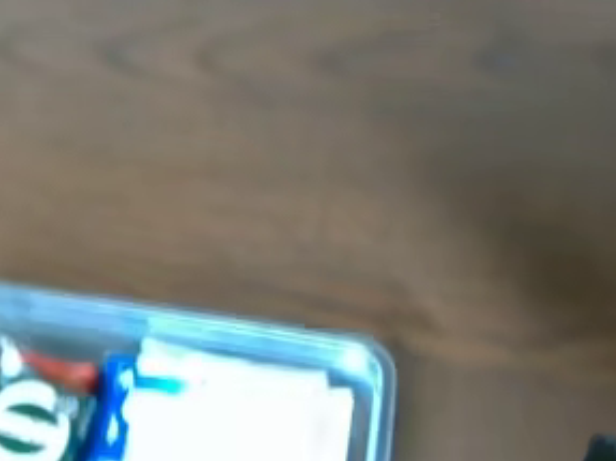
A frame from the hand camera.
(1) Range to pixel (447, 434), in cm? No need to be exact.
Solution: That's 47 cm.
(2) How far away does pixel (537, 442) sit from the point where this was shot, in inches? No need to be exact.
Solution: I'd estimate 18 in.
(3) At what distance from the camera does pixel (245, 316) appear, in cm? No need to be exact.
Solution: Depth: 52 cm.
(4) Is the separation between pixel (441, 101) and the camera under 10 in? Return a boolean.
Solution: False
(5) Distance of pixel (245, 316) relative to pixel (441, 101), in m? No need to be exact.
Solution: Roughly 0.24 m in a straight line.
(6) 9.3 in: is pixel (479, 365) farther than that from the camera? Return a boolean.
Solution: True
